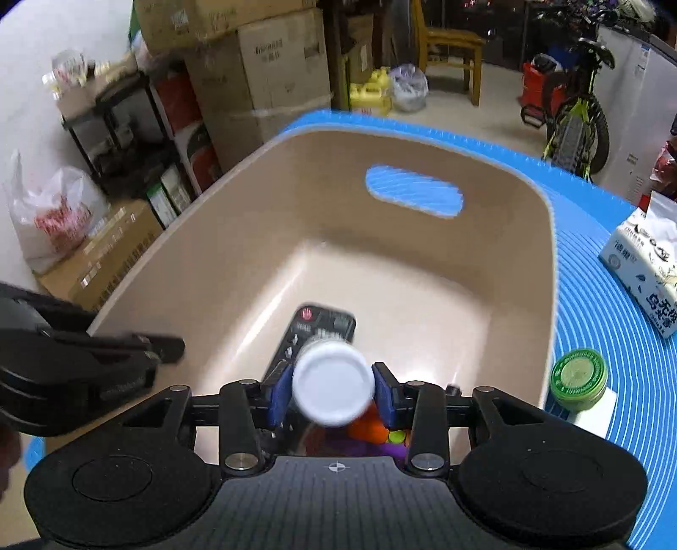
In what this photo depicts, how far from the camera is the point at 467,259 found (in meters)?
0.247

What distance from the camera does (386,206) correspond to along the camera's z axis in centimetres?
25.6

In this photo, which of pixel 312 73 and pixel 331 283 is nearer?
pixel 331 283

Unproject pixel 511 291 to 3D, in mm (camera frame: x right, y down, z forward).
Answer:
(121, -5, 197)

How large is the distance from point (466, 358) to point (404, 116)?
154.4 cm

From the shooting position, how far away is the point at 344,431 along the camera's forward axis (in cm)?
18.5

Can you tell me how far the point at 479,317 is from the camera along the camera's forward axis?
0.804 ft

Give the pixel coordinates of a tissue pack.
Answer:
(648,275)

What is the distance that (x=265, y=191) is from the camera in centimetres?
22.9

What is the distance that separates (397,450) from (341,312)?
0.377 feet

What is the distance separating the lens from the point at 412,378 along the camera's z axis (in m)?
0.229

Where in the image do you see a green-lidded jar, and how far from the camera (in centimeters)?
(579, 379), 18.0 centimeters

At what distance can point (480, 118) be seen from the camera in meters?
1.388

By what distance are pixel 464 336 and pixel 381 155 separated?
15.7cm

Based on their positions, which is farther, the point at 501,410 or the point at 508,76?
the point at 508,76

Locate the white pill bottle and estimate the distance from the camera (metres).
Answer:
[333, 387], 0.123 metres

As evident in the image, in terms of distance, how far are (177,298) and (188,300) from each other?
1.1 centimetres

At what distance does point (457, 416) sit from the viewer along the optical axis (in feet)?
0.283

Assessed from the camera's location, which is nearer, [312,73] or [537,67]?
[312,73]

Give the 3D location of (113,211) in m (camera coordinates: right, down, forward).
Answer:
(-0.718, -0.278, 0.807)
